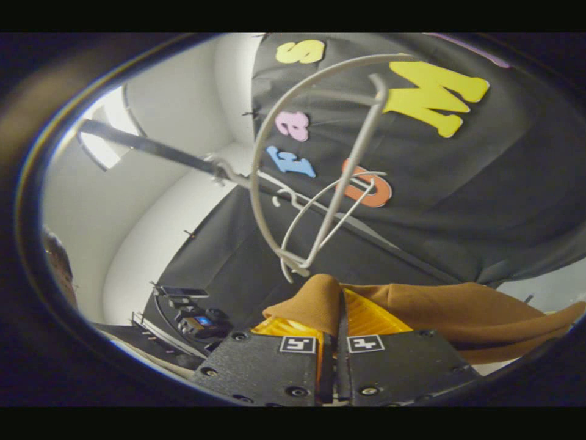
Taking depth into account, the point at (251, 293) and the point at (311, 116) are 1370 mm apart.
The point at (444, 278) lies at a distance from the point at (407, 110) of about 986 mm.
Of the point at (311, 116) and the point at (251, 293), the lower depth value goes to the point at (311, 116).
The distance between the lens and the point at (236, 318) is 1163 mm.
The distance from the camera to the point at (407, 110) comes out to 412 mm.
